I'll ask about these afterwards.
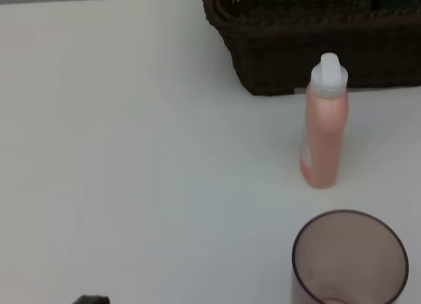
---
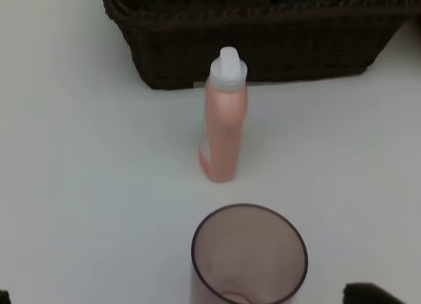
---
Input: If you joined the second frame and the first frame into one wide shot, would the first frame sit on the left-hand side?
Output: yes
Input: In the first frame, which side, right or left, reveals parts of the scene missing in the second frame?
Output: left
